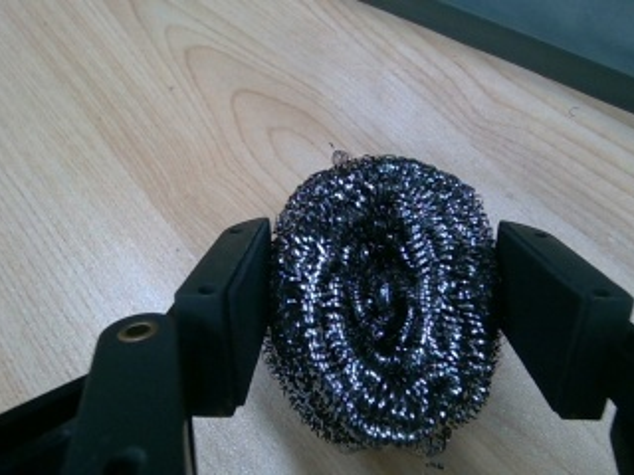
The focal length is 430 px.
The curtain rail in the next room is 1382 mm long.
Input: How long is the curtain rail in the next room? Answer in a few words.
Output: 1382 mm
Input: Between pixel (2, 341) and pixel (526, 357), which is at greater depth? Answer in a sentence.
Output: It would be pixel (2, 341).
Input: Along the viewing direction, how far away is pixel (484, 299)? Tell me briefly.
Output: 3.4 inches, roughly.
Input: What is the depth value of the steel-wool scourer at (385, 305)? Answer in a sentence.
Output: The camera is 3.4 inches from the steel-wool scourer at (385, 305).
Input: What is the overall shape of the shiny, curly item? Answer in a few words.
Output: Rounded, with a dimpled centre
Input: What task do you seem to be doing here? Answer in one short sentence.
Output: You seem to be gripping a metal scourer on a wooden surface.
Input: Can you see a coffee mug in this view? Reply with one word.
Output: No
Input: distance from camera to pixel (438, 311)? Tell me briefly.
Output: Roughly 3.3 inches from the viewpoint.
